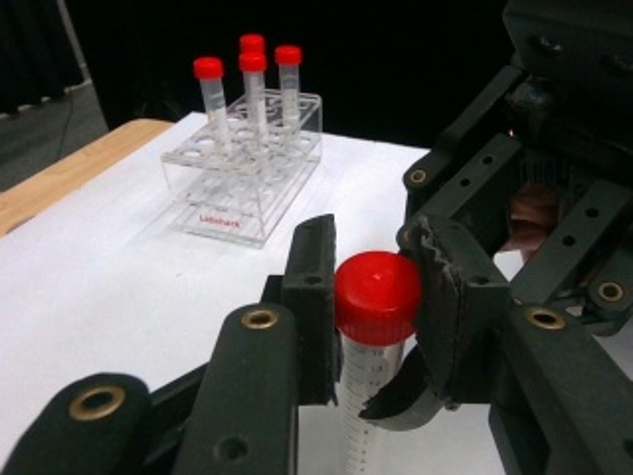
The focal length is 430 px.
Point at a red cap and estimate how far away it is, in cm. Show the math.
Location: (378, 282)
Opposite edges: (377, 252), (377, 345)
Span in pixels = 345 − 252 = 93 px
Real span ≈ 2.1 cm
Depth = focal length × real span / span in pixels = 430 × 2.1 / 93 = 9.7 cm
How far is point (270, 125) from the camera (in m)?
0.388
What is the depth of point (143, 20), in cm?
125.5
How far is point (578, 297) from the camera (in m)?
0.109
